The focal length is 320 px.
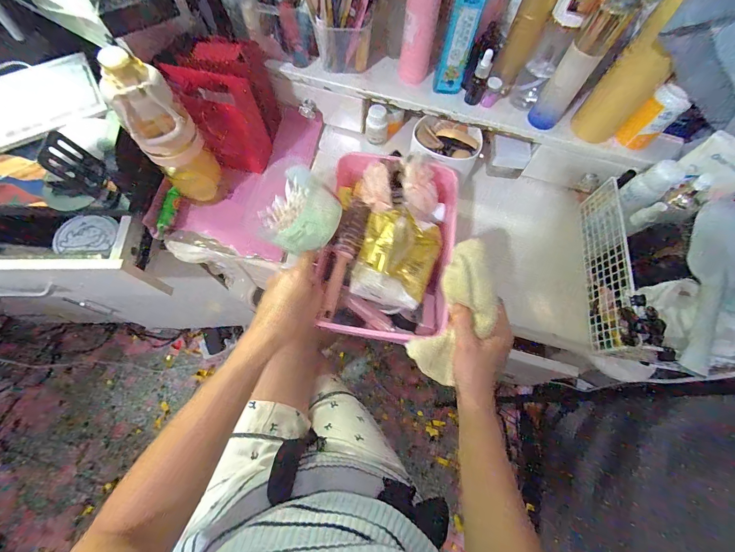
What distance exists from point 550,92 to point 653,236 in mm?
242

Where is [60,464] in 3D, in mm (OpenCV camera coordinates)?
(-993, 610, 1026)

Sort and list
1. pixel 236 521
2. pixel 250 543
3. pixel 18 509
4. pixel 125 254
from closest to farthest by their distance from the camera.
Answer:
pixel 250 543, pixel 236 521, pixel 125 254, pixel 18 509

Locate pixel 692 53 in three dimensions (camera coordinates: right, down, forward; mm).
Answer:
(367, -251, 359)

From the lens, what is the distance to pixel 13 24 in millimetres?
540

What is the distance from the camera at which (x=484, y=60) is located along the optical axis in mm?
451

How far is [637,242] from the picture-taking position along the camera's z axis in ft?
1.398

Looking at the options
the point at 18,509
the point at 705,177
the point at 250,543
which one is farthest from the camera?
the point at 18,509

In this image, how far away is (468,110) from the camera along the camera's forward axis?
533 mm

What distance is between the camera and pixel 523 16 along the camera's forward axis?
41.5 centimetres

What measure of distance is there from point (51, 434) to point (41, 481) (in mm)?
134

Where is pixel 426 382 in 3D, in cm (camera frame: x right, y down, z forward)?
(10.9, 19.5, 58.1)

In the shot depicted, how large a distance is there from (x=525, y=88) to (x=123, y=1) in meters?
0.563

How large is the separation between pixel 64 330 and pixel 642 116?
5.414 feet

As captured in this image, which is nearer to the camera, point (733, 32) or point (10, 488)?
point (733, 32)

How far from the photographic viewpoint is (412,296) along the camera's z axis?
40.2 centimetres

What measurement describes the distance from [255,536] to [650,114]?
67.1 cm

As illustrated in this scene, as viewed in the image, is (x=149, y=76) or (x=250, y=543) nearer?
(x=250, y=543)

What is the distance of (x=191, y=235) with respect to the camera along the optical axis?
517mm

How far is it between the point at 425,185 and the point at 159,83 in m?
0.341

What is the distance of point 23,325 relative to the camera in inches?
40.90

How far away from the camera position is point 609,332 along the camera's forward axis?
435mm

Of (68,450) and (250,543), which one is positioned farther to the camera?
(68,450)
